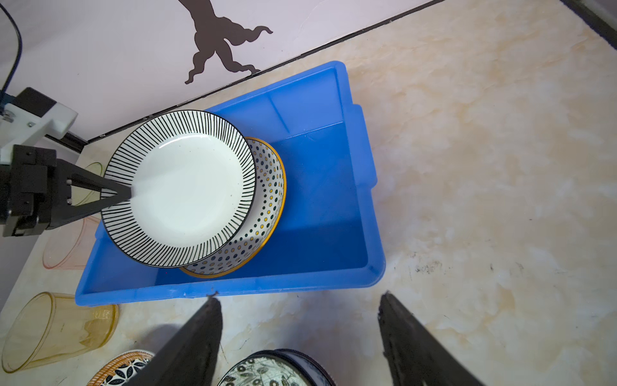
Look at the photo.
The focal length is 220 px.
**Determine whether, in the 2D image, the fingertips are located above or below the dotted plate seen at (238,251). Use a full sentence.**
The fingertips appear below the dotted plate seen at (238,251) in the 2D image.

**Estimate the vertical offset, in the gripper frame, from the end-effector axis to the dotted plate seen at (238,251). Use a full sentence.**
The TCP, moving up or down in the tool frame to center on the dotted plate seen at (238,251), needs to go 116 mm down.

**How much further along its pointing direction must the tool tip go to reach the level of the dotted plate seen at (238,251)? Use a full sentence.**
For the fingertips to be even with the dotted plate seen at (238,251), the arm must advance 156 mm.

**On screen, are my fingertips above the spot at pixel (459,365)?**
Yes.

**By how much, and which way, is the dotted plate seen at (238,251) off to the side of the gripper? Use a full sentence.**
To be in line with the dotted plate seen at (238,251), the fingertips should slide 77 mm left.

